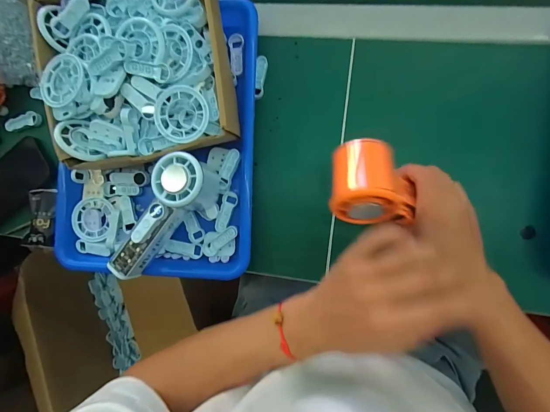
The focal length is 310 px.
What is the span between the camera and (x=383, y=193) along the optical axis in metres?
0.25

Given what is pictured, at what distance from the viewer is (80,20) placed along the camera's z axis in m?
0.34

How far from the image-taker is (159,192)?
1.059 feet

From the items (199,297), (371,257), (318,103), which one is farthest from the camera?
(199,297)

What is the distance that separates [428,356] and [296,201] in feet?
0.89

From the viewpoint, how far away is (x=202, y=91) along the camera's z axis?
1.091 feet

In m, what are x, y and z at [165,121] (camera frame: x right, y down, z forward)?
(-0.116, -0.089, 0.326)

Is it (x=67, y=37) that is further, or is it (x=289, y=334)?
(x=67, y=37)

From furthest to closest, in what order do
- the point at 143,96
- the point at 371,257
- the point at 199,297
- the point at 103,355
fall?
the point at 103,355, the point at 199,297, the point at 143,96, the point at 371,257

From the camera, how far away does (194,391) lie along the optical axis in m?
0.26

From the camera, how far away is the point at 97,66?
12.73 inches

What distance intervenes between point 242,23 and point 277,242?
27.5cm

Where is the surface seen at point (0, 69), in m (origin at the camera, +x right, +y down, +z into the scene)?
(-0.359, -0.178, 0.405)

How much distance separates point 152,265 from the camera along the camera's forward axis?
0.38 m

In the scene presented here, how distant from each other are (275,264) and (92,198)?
0.25 meters

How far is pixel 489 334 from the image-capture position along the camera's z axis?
27.1 cm

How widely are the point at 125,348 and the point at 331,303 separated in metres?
0.77

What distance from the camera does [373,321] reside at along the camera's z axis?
0.22 meters

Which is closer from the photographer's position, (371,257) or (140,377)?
(371,257)

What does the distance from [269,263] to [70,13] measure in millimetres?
365

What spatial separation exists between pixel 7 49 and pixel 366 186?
1.604 ft

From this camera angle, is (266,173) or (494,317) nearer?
(494,317)

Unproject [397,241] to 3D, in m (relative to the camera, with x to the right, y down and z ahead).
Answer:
(0.090, 0.026, 0.228)
